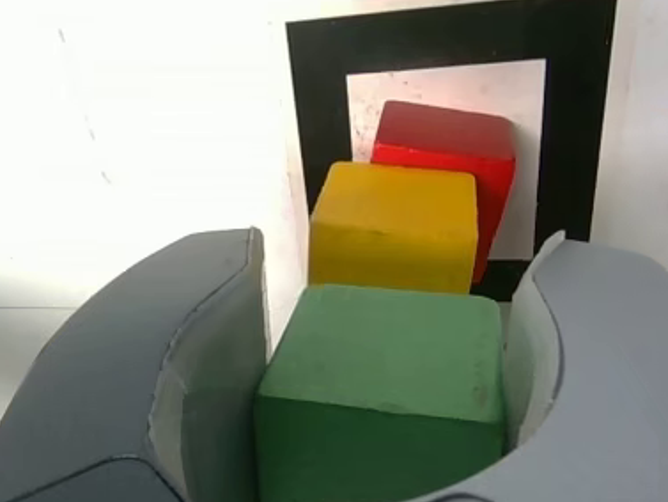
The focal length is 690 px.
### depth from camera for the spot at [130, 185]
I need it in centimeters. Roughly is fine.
26 centimeters

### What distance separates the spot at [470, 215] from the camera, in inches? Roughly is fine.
7 inches

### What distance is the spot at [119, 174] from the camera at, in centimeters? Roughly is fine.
26 centimeters

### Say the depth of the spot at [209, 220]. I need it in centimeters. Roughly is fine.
26 centimeters

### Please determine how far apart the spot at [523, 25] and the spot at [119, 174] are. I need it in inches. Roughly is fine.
6 inches

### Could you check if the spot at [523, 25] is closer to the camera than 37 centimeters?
yes

